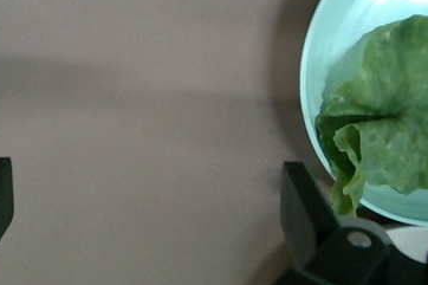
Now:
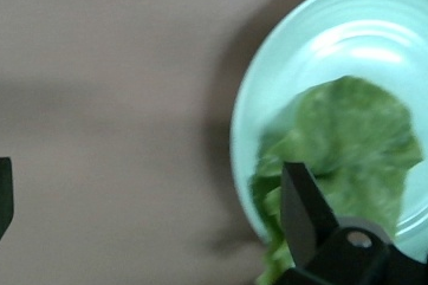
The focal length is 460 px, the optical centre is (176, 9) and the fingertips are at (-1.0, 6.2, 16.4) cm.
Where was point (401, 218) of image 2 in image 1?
out of view
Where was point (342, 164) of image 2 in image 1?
[410, 104]
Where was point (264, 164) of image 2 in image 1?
[330, 104]
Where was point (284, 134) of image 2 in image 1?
[351, 74]
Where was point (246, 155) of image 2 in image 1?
[312, 95]
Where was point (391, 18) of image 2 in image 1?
out of view
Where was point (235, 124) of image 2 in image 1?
[303, 63]
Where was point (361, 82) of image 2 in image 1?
out of view
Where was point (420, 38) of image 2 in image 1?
out of view
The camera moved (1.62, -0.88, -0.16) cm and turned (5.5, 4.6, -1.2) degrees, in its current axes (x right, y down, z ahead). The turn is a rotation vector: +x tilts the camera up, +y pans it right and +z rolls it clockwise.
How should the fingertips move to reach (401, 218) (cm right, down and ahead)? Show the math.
In image 1: out of view, so can't triangulate
Depth by eye ≈ 30.5 cm
Right of the camera ≈ 15.1 cm
Down from the camera ≈ 14.0 cm
Offset = (right, down, depth) - fingertips = (15.1, 14.0, 30.5) - (-1.0, 6.2, 16.4) = (16.1, 7.8, 14.1) cm
Between the fingers? no
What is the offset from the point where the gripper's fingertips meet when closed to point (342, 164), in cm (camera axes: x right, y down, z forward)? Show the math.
In image 1: (410, 104)
Lens distortion: small
With the camera's turn undone = (410, 104) rotated by (-5.5, -4.6, 1.2) degrees = (368, 151)
Parallax in x = 368 - 342 = 26 px
Pixels from centre = 368 - 176 = 192 px
Depth = (focal length × move right - pixels from centre × move ahead) / parallax = (460 × 1.62 - 192 × (-0.16)) / 26 = (745.2 - (-30.72)) / 26 = 775.92 / 26 = 29.8 cm
Right of the camera ≈ 10.9 cm
Down from the camera ≈ 10.1 cm
Offset = (right, down, depth) - fingertips = (10.9, 10.1, 29.8) - (-1.0, 6.2, 16.4) = (11.9, 3.9, 13.4) cm
Between the fingers? no
